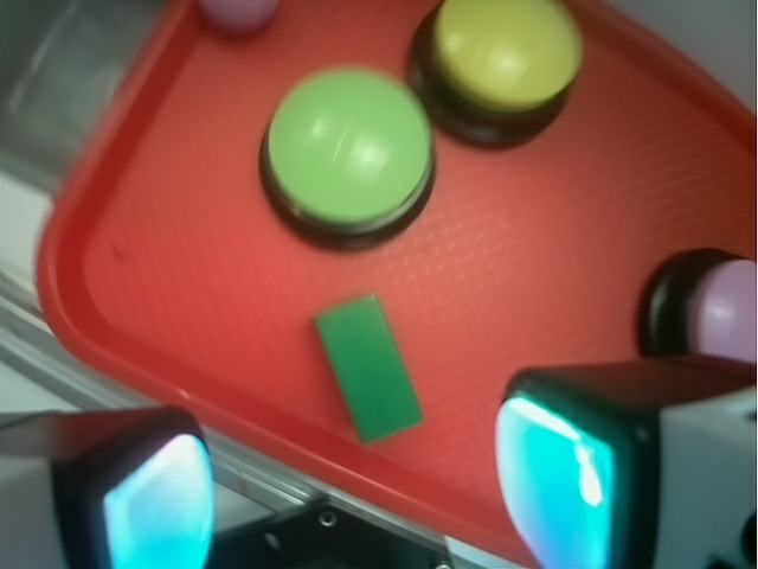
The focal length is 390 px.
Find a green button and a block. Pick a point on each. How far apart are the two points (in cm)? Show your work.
Green button: pixel (347, 147), depth: about 16.4 cm
Block: pixel (368, 366), depth: about 16.4 cm
Gap in the image plane: about 9.3 cm
Depth gap = 16.4 - 16.4 = 0.0 cm
Straight-line distance = sqrt(gap in the image plane^2 + depth gap^2) = sqrt(9.3^2 + 0.0^2) = 9.3 cm
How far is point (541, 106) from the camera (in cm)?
17.6
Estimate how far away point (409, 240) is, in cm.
20.0
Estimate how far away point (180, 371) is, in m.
0.19
